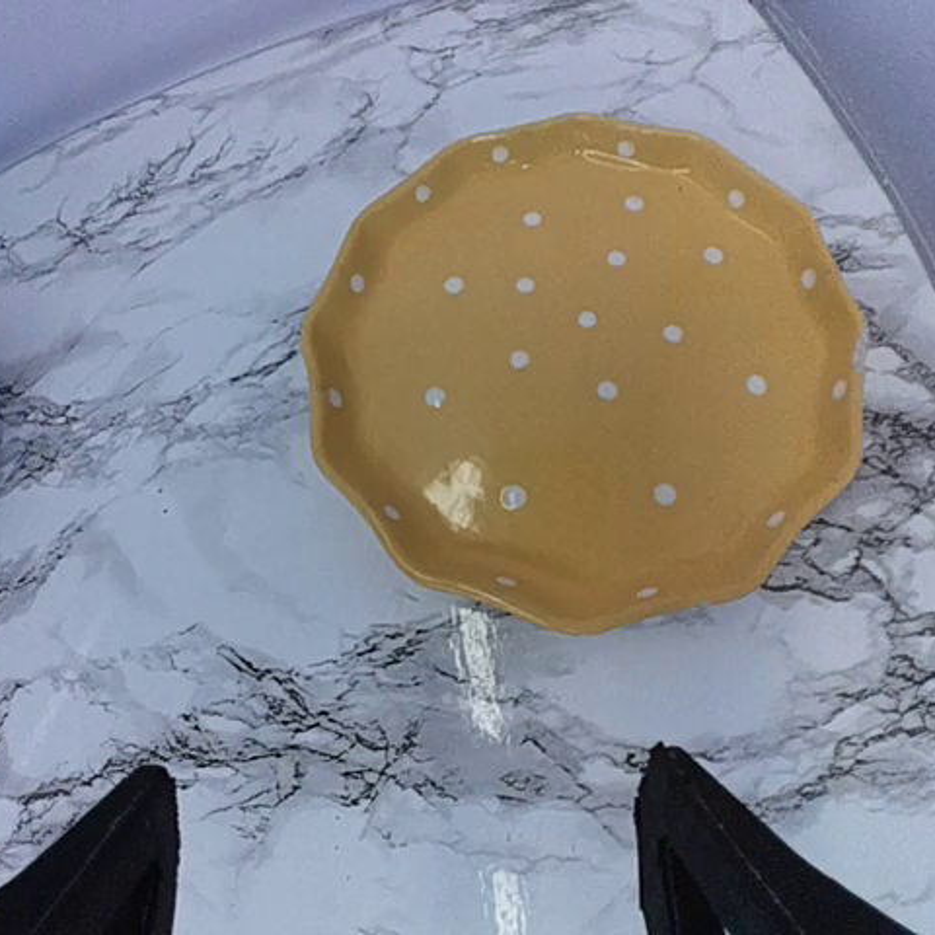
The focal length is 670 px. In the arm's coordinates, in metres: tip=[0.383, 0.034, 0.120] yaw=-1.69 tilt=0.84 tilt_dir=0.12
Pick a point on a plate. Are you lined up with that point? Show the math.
Plate: pixel (581, 341)
Where the gripper would land if lowered straight down: (493, 749)
Error right in the picture ≈ 0.040 m
Error up in the picture ≈ 0.132 m
Picture right, in the arm's axes = (cos(yaw), sin(yaw)) = (cos(-1.69), sin(-1.69)) = (-0.119, -0.993)
Picture up, in the arm's axes = (-sin(yaw), cos(yaw)) = (0.993, -0.119)
Move = error right × picture right + error up × picture up = 0.040 × (-0.119, -0.993) + 0.132 × (0.993, -0.119) = (0.126, -0.055) m
New position = tip + move = (0.383, 0.034) + (0.126, -0.055) = (0.509, -0.021) m
Length of the move = √(0.126² + (-0.055)²) = 0.137 m
Lined up (within 0.02 m)? 0.137 ≥ 0.02, so no
